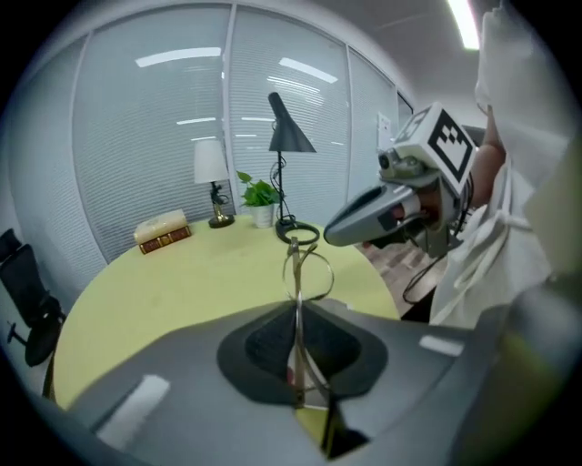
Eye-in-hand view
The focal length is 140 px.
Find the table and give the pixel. (172, 273)
